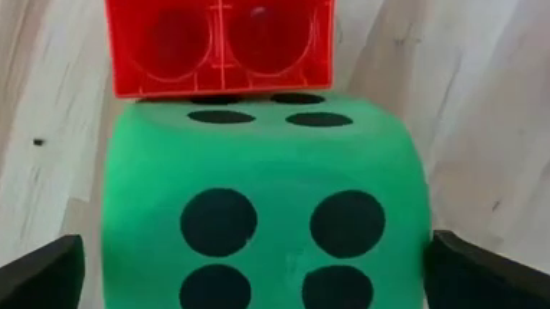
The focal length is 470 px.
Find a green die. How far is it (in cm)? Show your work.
Location: (262, 269)
Edges: (103, 263), (424, 250)
Size in pixels = √((424 − 103)² + (263 − 250)²) = 321 px
Actual size ≈ 7.1 cm
Distance = focal length × actual size / size in pixels = 470 × 7.1 / 321 = 10.4 cm
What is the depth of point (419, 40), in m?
0.169
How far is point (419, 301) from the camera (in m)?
0.105
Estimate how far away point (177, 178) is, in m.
0.097
